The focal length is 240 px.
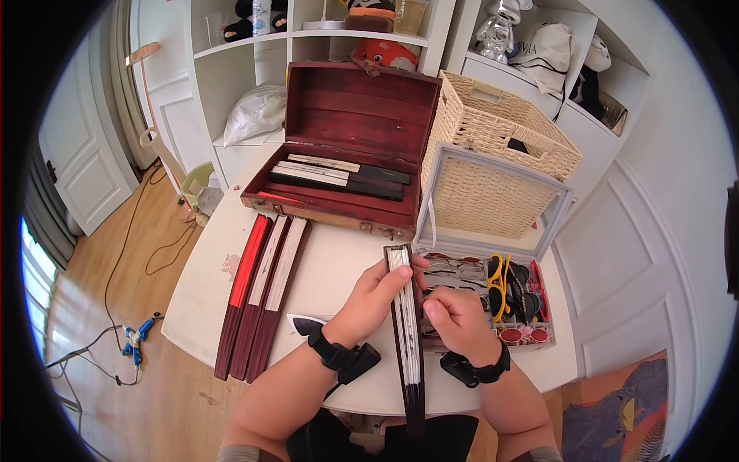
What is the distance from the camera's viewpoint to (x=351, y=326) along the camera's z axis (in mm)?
272

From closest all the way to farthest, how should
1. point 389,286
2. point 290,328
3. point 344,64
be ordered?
point 389,286
point 290,328
point 344,64

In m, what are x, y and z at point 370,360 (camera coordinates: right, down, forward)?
(-0.019, 0.170, 0.305)

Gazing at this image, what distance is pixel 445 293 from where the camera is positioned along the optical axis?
0.902ft

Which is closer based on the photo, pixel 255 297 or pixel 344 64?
pixel 255 297

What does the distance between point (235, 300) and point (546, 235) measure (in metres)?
0.65

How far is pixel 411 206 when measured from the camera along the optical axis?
0.55 meters

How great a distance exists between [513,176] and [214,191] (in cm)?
150.1

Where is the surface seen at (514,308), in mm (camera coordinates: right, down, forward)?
(267, 140, 415)

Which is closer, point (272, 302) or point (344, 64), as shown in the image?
point (272, 302)

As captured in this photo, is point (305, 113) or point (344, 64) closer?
point (344, 64)

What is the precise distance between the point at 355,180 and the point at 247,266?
1.028ft

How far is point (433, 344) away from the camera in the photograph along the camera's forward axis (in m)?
0.35

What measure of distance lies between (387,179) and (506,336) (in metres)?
0.45

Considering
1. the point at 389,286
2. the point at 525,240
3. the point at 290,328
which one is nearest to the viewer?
the point at 389,286

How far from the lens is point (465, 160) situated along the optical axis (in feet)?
1.28

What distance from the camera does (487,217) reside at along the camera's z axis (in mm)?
506

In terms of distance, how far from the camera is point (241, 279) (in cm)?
36.5

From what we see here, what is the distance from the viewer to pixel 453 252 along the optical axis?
458 millimetres

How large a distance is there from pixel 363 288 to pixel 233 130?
0.72 m

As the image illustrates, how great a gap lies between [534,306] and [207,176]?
1.70 metres

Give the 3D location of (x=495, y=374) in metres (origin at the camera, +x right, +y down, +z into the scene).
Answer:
(0.155, 0.187, 0.262)

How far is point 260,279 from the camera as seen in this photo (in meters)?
0.38
